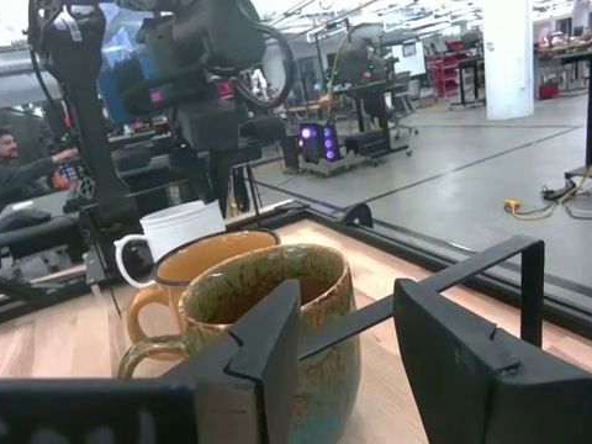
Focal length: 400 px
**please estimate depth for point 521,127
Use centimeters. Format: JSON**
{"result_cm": 507}

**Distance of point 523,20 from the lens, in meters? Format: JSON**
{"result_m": 4.93}

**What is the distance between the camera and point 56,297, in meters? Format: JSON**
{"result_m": 0.68}

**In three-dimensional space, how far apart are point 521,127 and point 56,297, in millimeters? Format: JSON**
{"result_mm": 5663}

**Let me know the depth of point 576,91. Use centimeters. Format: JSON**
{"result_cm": 607}

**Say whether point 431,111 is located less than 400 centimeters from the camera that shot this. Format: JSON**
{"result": false}

